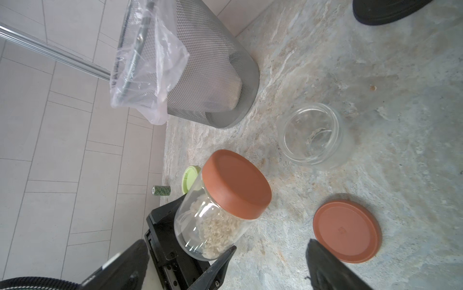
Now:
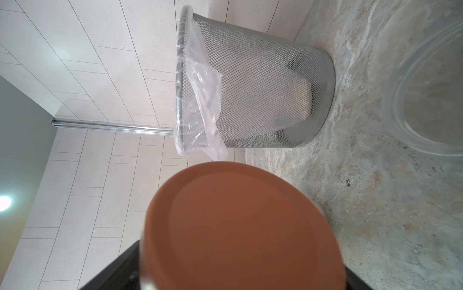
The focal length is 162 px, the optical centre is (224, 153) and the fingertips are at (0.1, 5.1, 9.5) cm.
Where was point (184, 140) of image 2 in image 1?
[126, 94]
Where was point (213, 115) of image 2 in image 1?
[169, 84]
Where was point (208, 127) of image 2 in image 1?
[160, 94]
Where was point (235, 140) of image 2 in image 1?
[173, 108]
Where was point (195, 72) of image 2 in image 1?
[166, 40]
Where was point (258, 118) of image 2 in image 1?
[195, 96]
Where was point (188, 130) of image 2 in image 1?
[136, 87]
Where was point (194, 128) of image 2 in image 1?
[144, 89]
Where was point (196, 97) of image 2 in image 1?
[156, 61]
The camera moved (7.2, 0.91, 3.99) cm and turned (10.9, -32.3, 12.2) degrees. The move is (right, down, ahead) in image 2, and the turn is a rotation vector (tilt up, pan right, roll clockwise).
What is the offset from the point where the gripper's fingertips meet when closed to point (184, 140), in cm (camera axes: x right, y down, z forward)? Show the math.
Match in image 1: (126, 94)
Lens distortion: small
Corrected for the turn = (126, 94) rotated by (-10.9, 32.3, -12.2) degrees = (223, 143)
Disparity in x = 223 - 184 = 39 px
Pixels from centre = 223 - 224 = -1 px
Depth = (focal length * move right - pixels from centre * move ahead) / disparity = (162 * 7.2 - (-1) * 3.99) / 39 = (1166.4 - (-3.99)) / 39 = 1170.39 / 39 = 30.0 cm
Right of the camera = (x - centre x) * depth / focal length = (184 - 224) * 30.0 / 162 = -7.4 cm
Down from the camera = (y - centre y) * depth / focal length = (140 - 153) * 30.0 / 162 = -2.4 cm
Offset = (right, down, depth) - fingertips = (-7.4, -2.4, 30.0) - (0.1, 5.1, 9.5) = (-7.5, -7.5, 20.5) cm
Between the fingers? no
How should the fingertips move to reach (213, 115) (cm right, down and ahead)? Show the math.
Match in image 1: (169, 84)
Lens distortion: small
Corrected for the turn = (169, 84) rotated by (-10.9, 32.3, -12.2) degrees = (254, 123)
Disparity in x = 254 - 213 = 41 px
Pixels from centre = 254 - 224 = 30 px
Depth = (focal length * move right - pixels from centre * move ahead) / disparity = (162 * 7.2 - 30 * 3.99) / 41 = (1166.4 - 119.7) / 41 = 1046.7 / 41 = 25.5 cm
Right of the camera ~ -1.7 cm
Down from the camera ~ -5.6 cm
Offset = (right, down, depth) - fingertips = (-1.7, -5.6, 25.5) - (0.1, 5.1, 9.5) = (-1.8, -10.7, 16.0) cm
Between the fingers? no
